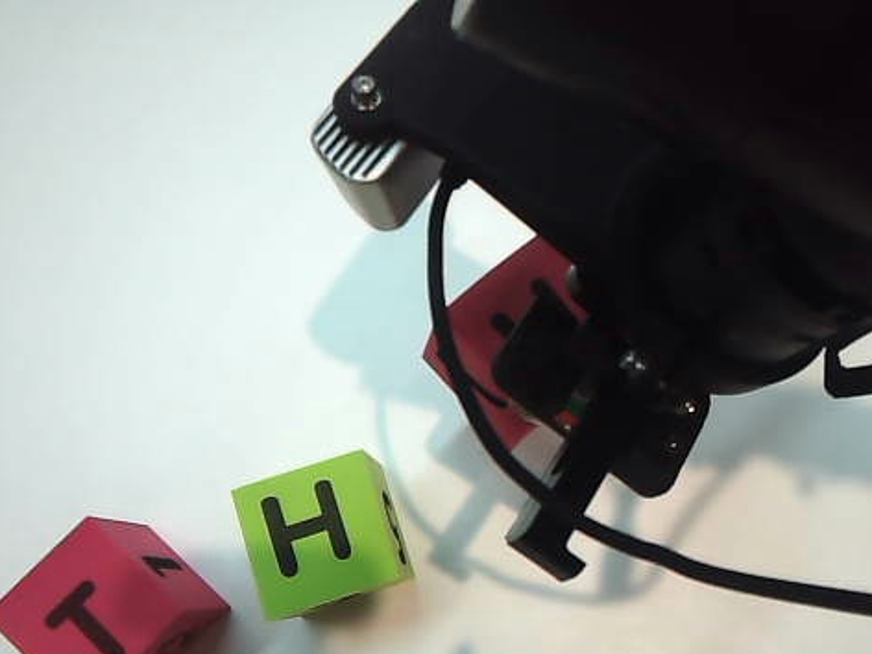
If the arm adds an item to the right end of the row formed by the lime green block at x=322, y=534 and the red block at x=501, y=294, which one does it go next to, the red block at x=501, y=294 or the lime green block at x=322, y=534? The red block.
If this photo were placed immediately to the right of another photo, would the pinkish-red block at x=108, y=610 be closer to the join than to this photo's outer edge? Yes.
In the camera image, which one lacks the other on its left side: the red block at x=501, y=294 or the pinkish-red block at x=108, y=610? The pinkish-red block.
